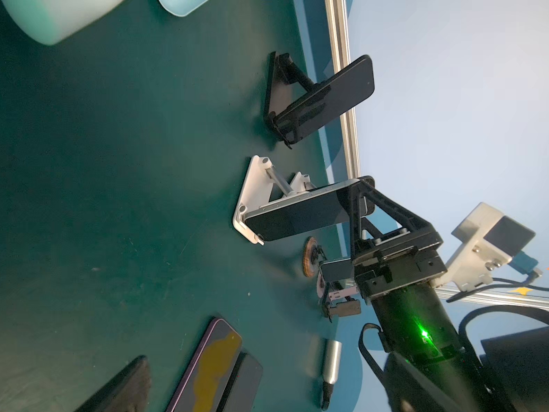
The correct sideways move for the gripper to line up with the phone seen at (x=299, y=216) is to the right.
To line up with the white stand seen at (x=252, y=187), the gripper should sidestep left.
